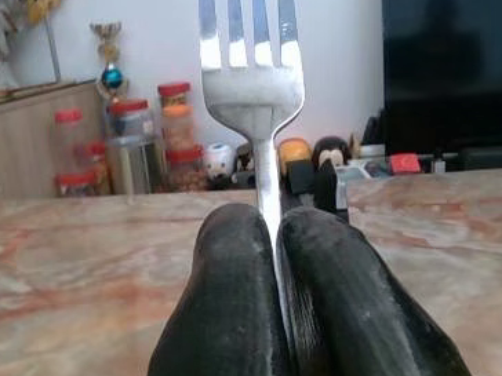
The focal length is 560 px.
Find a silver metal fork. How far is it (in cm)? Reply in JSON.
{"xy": [257, 98], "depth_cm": 12.4}
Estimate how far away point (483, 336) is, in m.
0.452
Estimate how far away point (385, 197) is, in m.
0.852
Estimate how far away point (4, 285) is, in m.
0.663
